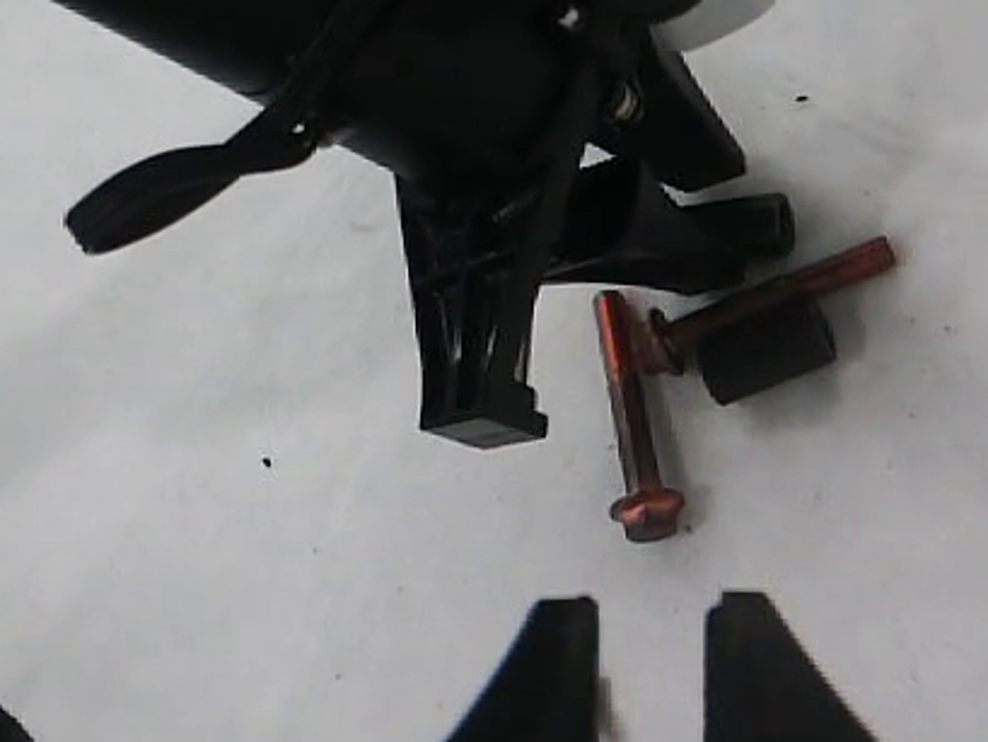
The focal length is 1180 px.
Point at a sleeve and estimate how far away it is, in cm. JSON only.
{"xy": [771, 354], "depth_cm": 29.9}
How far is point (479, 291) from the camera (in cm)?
21.2
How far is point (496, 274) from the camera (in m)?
0.212
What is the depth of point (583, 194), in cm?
24.8
